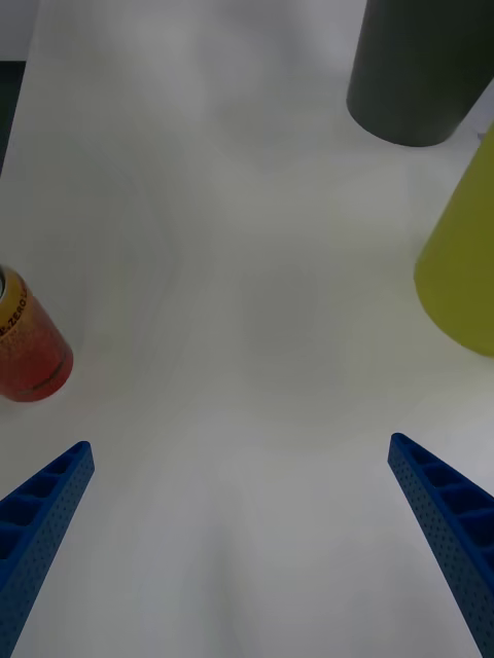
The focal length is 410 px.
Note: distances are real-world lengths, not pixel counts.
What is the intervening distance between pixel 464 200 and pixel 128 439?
34.6 cm

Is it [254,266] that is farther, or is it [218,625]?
[254,266]

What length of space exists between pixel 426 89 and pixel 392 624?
0.543m

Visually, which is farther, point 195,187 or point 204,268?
point 195,187

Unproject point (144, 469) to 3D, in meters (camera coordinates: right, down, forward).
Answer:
(-0.078, 0.109, 0.320)

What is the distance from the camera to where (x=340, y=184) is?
0.504 meters

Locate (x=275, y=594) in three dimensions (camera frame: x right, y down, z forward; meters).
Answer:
(0.024, 0.191, 0.290)

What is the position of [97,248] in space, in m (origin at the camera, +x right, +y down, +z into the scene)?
(-0.151, -0.087, 0.419)

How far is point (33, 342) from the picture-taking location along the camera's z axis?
0.279m

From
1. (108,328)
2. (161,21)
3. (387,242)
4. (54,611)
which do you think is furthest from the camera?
(161,21)

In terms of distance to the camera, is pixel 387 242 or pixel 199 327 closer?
pixel 199 327

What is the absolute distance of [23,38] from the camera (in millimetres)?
1851

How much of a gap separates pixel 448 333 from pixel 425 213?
0.170 metres

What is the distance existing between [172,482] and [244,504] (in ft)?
0.194

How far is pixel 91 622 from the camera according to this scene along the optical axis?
0.885ft

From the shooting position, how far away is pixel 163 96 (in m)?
0.551

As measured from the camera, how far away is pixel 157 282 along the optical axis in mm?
406

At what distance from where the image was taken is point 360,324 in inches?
16.09

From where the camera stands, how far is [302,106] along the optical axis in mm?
572

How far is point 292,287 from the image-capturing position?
42.2cm

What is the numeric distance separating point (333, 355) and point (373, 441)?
0.086m

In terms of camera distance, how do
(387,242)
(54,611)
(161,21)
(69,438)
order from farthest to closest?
(161,21)
(387,242)
(69,438)
(54,611)

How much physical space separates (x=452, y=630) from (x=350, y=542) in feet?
0.296
